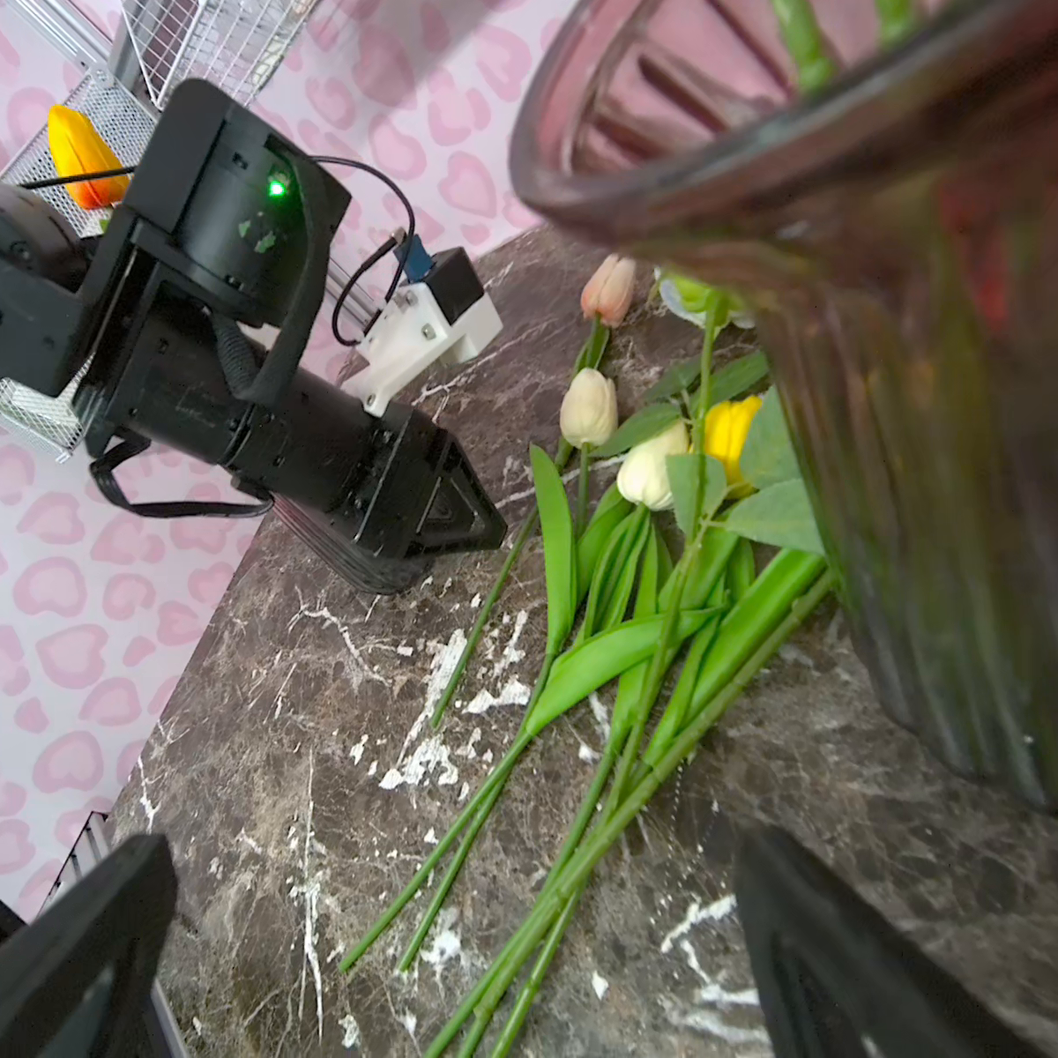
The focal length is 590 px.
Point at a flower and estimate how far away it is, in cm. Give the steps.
Pixel: (640, 482)
Opposite edges: (641, 504), (661, 433)
Size in the image = √((661 − 641)² + (504 − 433)²) = 74 px
True size ≈ 3.6 cm
Depth = focal length × true size / size in the image = 590 × 3.6 / 74 = 28.7 cm
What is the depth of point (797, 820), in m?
0.21
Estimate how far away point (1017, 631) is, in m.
0.12
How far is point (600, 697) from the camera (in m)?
0.29
